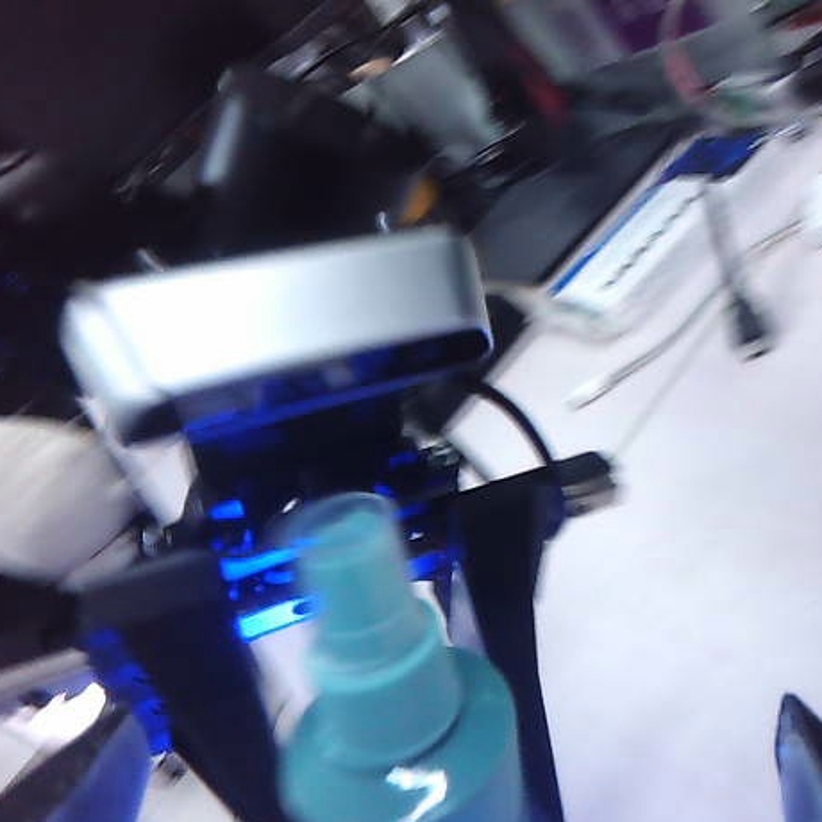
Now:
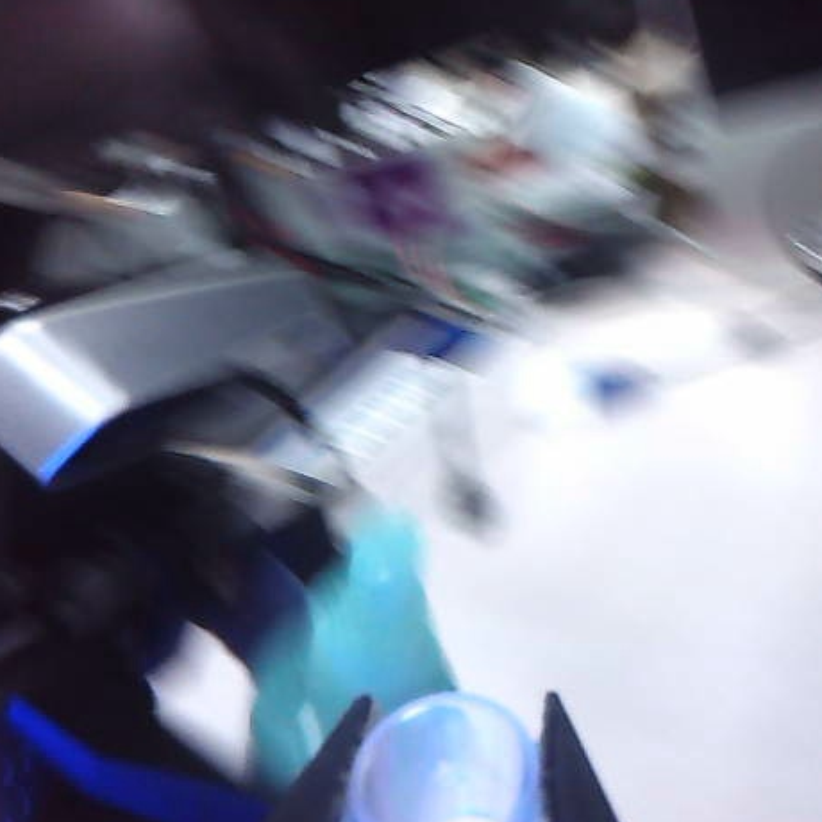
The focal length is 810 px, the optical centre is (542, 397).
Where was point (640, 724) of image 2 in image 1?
out of view
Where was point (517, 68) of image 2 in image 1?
out of view
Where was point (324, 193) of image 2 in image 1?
[577, 12]
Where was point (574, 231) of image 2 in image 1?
out of view
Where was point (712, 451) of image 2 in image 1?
out of view
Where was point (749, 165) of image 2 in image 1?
out of view
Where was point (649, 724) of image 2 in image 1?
out of view
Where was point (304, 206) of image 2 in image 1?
[558, 30]
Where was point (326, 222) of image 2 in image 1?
[580, 44]
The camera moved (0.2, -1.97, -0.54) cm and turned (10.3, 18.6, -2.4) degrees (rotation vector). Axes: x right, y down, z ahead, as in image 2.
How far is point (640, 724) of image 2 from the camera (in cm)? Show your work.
In image 1: out of view, so can't triangulate
Depth by eye ≈ 32.8 cm
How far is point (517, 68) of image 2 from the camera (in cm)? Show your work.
In image 1: out of view, so can't triangulate
Depth by eye ≈ 62.5 cm
